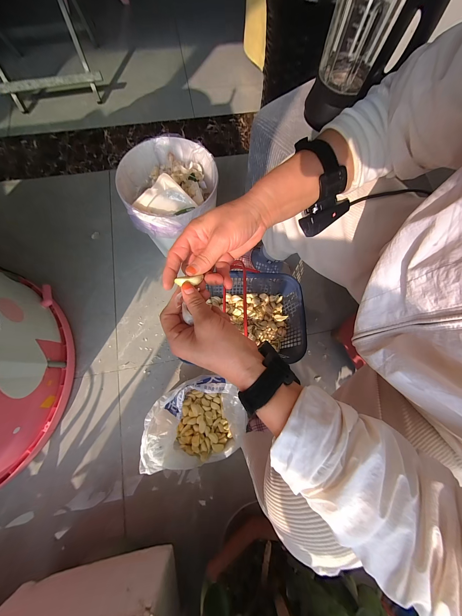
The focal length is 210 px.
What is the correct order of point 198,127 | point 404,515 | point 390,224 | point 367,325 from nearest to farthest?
point 404,515, point 367,325, point 390,224, point 198,127

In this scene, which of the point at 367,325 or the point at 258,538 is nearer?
the point at 367,325

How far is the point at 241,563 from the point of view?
1.420 ft

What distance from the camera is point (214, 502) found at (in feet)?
1.960

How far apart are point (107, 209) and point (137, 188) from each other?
300 mm

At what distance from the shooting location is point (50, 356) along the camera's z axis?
573mm

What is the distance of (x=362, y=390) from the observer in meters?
0.345

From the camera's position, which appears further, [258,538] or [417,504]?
[258,538]

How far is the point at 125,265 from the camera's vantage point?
0.732 metres

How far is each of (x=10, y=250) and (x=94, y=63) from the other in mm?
917

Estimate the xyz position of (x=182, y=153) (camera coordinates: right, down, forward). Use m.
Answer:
(-0.129, -0.410, 0.571)

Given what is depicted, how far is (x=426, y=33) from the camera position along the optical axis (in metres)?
0.366

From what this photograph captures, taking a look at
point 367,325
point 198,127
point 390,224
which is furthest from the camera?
point 198,127

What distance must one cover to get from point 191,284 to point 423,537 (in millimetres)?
288

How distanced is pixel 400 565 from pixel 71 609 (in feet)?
1.832

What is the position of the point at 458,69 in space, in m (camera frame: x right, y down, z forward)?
(0.197, -0.206, 0.186)

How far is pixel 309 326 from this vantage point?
71.8 cm

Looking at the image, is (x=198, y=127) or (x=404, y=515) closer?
(x=404, y=515)

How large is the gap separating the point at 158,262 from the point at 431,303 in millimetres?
738

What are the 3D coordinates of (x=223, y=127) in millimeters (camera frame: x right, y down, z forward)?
(-33, -780, 926)

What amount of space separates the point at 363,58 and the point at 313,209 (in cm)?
48.6

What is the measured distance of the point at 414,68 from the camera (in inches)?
8.51

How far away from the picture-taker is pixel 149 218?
1.577 feet
